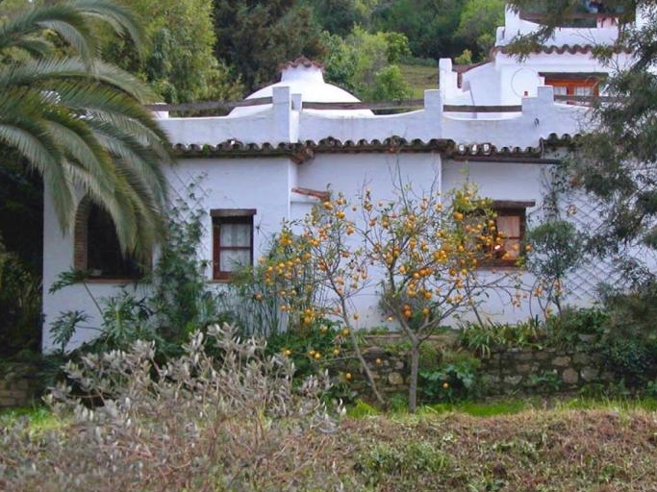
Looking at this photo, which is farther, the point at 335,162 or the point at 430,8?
the point at 430,8

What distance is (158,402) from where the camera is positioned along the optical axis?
19.7 feet

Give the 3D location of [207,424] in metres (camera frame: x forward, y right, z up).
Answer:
(6.04, -0.64, -0.95)

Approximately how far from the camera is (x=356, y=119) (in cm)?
1582

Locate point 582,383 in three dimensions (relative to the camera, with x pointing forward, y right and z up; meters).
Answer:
(13.98, 3.11, -1.69)

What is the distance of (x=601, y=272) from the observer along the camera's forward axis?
1539cm

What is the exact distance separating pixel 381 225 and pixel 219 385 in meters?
7.91

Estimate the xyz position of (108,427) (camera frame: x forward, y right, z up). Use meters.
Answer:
(5.74, -1.11, -0.91)

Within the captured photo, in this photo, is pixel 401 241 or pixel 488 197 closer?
pixel 401 241

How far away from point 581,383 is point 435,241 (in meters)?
2.86

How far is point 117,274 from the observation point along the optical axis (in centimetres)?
1618

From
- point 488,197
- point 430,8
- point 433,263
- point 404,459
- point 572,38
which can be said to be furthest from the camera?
point 430,8

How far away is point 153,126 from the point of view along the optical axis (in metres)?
14.9

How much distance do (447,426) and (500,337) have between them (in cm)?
565

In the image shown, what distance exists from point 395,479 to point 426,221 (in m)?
4.96

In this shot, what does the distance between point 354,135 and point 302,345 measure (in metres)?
3.28

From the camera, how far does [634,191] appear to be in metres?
12.2

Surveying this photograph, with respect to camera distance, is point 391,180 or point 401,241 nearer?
point 401,241

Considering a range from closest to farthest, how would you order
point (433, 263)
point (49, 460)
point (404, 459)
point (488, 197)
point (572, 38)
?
point (49, 460)
point (404, 459)
point (433, 263)
point (488, 197)
point (572, 38)

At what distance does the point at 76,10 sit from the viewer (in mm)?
14068

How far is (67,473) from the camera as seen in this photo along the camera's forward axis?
572cm

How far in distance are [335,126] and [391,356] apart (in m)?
3.53

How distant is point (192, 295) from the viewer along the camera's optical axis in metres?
14.9
